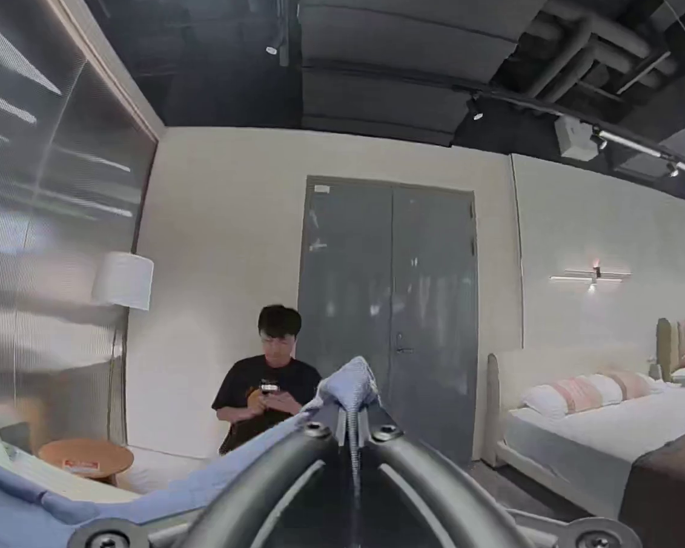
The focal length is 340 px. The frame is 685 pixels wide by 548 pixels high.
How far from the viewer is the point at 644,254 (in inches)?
113.81

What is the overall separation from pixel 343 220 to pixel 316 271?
46.5 centimetres

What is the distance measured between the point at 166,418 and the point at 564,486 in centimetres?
272.6

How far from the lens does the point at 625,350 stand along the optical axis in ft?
8.40

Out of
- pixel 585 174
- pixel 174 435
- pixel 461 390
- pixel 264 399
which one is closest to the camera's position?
pixel 264 399

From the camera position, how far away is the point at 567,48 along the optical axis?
210.3cm

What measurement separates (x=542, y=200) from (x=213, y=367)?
3.23 metres

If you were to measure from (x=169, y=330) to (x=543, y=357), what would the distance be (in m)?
2.99

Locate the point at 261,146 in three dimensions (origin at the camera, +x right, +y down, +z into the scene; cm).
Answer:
(-70.4, -107.9, 276.9)

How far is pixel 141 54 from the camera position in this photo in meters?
2.85

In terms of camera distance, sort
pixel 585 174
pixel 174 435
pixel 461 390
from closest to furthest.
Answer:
pixel 174 435
pixel 461 390
pixel 585 174

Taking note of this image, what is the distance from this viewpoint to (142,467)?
186.1 cm

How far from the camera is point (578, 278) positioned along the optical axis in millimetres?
2787

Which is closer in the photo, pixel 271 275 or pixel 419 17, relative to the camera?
pixel 419 17

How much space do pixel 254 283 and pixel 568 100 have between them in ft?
12.43

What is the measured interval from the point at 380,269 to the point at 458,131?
1.56m

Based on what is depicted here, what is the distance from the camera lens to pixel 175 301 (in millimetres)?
2471

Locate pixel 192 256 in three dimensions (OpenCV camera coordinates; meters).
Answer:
(-1.183, -0.130, 2.555)

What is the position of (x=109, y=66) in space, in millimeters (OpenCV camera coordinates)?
(-1585, -1354, 1683)

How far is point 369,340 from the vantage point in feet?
8.53

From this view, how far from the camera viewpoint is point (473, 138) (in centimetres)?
296.5

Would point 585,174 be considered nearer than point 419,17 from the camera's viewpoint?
No

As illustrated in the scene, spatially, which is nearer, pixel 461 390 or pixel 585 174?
pixel 461 390
